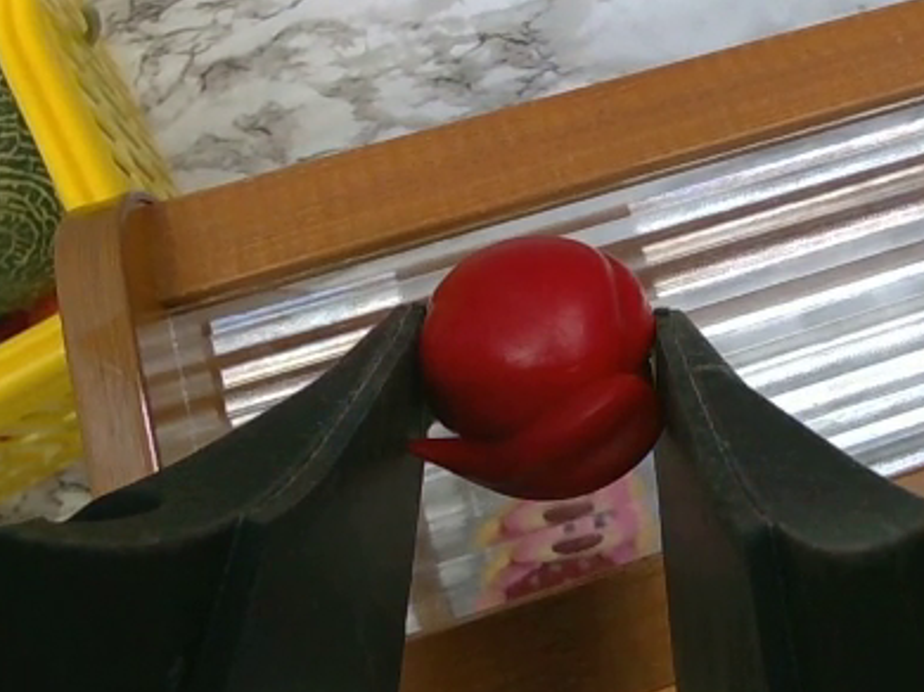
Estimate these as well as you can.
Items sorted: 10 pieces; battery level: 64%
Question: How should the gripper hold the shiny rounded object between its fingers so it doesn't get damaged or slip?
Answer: Gently but firmly, from both sides

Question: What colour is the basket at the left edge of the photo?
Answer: The basket is yellow.

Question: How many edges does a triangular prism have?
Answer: A triangular prism has nine edges.

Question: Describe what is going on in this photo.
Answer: Two dark gripper fingers are holding a glossy, rounded red object above a wooden-framed item with a shiny ridged panel. A basket with a green patterned object inside is at the left, and the surface behind has a marble pattern.

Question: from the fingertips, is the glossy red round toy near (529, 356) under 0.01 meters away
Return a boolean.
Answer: False

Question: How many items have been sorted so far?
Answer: 10 pieces

